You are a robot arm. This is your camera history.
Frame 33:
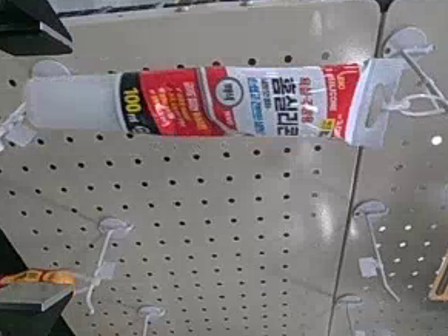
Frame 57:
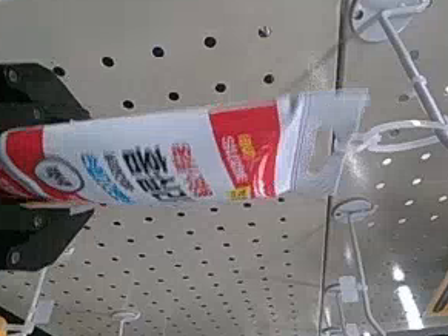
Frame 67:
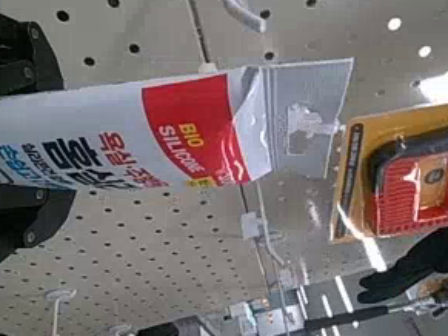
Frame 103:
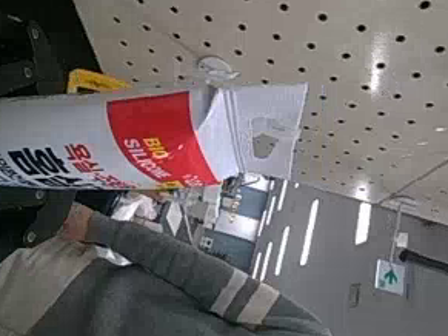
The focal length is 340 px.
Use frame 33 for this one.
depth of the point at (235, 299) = 18.2 inches.
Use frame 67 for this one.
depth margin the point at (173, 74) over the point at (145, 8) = 1.4 inches.
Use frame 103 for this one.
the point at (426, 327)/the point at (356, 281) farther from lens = The point at (356, 281).
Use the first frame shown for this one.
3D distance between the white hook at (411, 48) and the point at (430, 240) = 9.5 inches.
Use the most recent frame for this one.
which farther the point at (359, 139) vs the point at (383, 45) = The point at (359, 139).
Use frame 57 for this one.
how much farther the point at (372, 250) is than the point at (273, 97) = 5.6 inches.
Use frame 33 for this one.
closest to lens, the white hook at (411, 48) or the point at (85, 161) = The white hook at (411, 48).
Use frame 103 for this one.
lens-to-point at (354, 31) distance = 9.6 inches.
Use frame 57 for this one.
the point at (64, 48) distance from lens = 7.1 inches.
